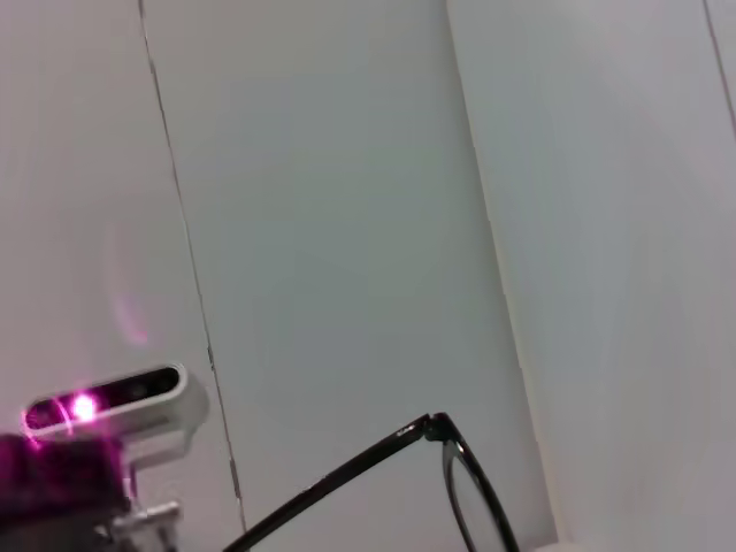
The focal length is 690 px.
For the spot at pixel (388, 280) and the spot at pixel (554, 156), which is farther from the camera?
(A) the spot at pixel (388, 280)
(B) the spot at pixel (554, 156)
A

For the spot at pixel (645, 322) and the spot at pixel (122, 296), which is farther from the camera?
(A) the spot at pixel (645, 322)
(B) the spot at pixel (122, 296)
B

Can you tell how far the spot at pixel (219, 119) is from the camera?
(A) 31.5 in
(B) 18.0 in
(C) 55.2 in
A

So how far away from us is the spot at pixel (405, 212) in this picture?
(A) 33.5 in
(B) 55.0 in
A

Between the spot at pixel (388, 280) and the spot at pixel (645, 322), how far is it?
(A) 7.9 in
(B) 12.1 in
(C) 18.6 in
B

